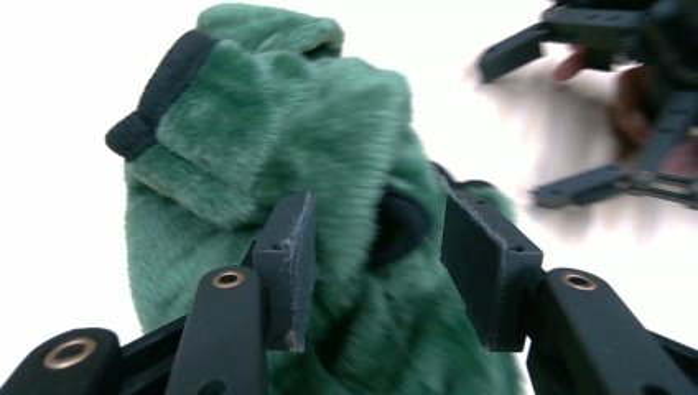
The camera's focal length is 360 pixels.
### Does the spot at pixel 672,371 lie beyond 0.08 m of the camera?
nope

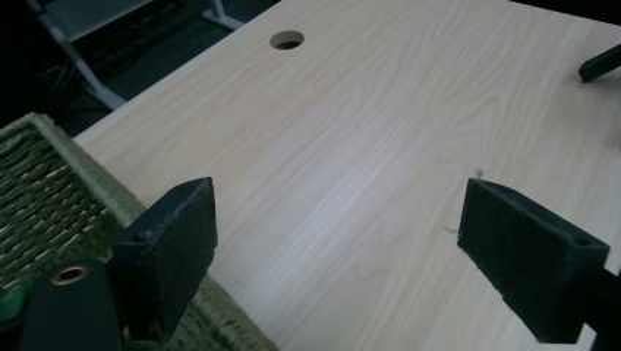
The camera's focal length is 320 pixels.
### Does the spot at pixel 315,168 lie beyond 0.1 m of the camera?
yep

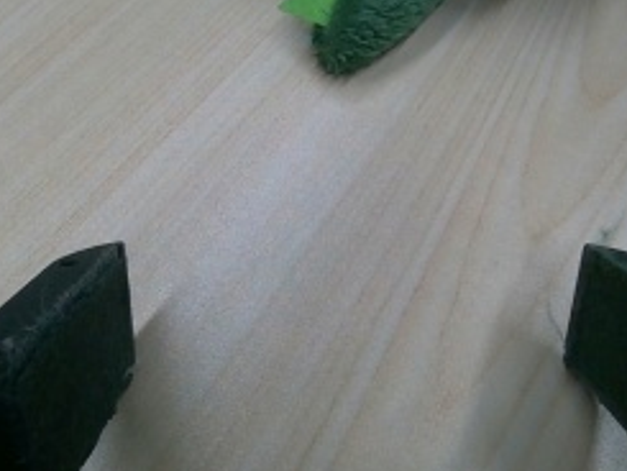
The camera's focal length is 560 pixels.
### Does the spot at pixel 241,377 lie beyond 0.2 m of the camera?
nope

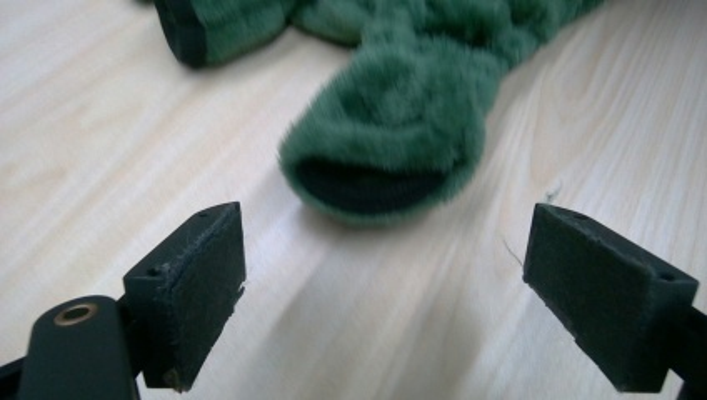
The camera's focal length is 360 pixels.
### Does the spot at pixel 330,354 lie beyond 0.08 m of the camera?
yep

